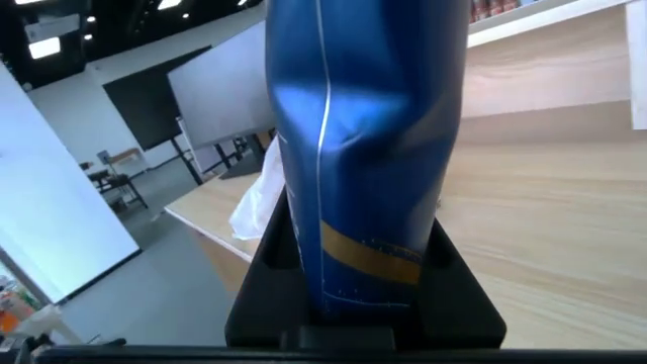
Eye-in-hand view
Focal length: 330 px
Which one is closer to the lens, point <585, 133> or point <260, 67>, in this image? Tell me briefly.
Point <585, 133>.

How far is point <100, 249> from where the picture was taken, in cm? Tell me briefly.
310.9 centimeters or so.

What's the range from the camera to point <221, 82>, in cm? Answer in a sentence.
It's 109.8 centimeters away.

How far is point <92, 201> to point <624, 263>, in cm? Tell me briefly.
Just about 374.3 centimeters.

